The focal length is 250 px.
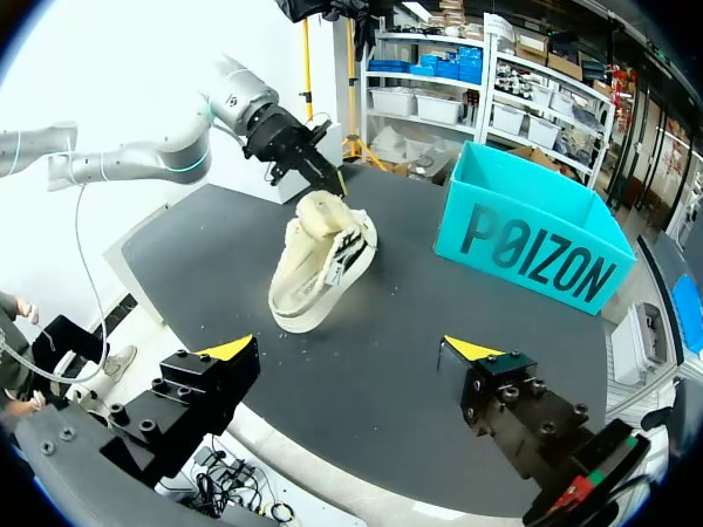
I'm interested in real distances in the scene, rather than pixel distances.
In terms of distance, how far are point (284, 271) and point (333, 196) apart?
0.437 feet

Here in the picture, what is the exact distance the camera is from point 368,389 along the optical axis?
11.02 inches

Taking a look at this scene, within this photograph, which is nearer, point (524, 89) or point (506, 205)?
point (506, 205)

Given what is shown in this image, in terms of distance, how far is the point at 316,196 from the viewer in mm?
359

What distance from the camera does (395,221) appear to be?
1.732ft

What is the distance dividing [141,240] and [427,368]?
76.6cm

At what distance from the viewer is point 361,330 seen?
1.122ft

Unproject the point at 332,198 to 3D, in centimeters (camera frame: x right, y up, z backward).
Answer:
(-2.9, 9.7, -36.0)

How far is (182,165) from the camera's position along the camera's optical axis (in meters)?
0.318

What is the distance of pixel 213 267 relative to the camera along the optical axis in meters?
0.437

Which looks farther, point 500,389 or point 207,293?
point 207,293

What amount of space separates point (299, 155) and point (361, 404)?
0.352 meters

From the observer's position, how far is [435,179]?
173.0 cm

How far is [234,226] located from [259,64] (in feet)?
5.572

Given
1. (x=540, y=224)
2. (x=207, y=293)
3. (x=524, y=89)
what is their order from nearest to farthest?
(x=540, y=224) < (x=207, y=293) < (x=524, y=89)

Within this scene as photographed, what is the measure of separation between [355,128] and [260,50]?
132.2cm

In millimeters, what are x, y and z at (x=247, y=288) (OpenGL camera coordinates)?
(-178, -44, -399)

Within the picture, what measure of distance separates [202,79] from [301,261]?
0.355m

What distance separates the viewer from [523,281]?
37.3 cm

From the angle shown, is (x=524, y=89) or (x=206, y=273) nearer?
(x=206, y=273)

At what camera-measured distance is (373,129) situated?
2.548 m

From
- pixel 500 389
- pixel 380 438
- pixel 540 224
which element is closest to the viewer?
pixel 500 389

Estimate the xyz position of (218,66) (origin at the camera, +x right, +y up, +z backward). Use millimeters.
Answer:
(-218, 319, -260)
